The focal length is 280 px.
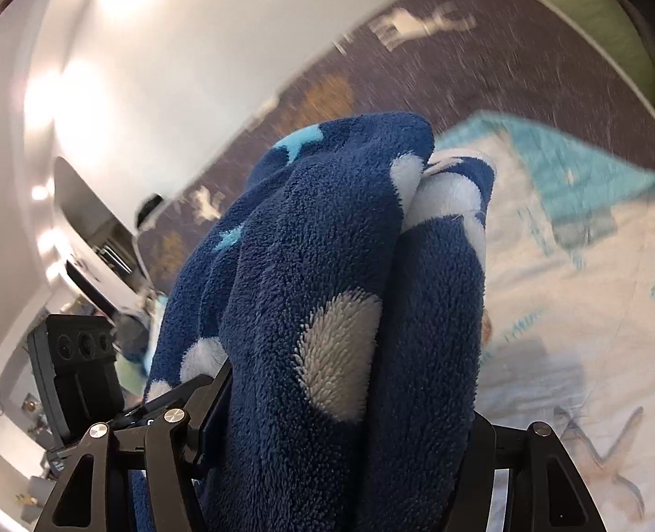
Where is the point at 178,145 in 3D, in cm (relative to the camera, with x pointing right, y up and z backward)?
(-67.2, 56.6, -107.8)

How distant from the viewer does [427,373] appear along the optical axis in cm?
6.7

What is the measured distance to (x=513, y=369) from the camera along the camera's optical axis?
0.176 m

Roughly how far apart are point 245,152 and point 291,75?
31.3 cm

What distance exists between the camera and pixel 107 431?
0.060m

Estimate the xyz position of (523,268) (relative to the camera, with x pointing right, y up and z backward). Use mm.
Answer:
(225, 1, -269)

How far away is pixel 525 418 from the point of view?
0.138 m

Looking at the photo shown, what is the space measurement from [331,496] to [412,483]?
21 mm

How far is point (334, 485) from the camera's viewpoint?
5.8 cm

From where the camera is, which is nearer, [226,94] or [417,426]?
[417,426]

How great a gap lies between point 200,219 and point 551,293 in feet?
3.680

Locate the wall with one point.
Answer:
(172,58)

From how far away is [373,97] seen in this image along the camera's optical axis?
0.557 meters

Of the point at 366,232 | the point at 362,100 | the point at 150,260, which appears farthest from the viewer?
the point at 150,260

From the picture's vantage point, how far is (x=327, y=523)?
0.166ft

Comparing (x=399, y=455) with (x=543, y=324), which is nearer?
(x=399, y=455)

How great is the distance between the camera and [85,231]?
2537mm

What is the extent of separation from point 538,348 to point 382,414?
0.626ft
